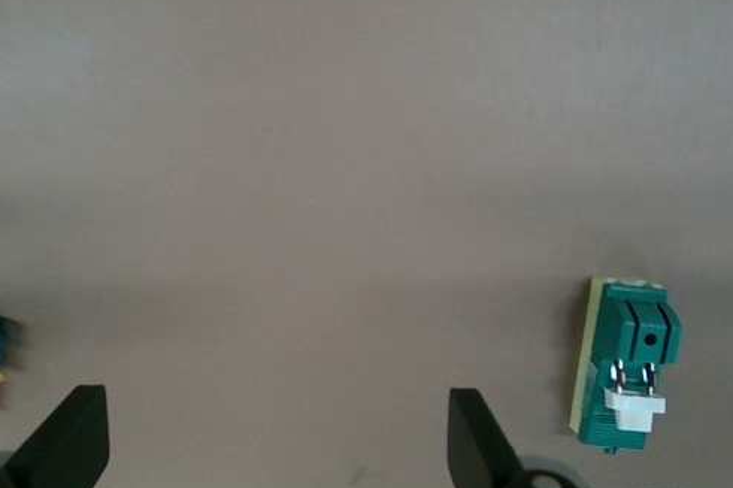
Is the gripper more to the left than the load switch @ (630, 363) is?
yes
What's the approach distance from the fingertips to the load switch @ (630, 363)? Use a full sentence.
Counting only the direction the gripper points, the load switch @ (630, 363) is ahead of the jaw tips by 23.0 centimeters.
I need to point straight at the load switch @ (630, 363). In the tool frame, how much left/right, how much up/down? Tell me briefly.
You'd move 23.0 centimeters to the right and 7.1 centimeters down.
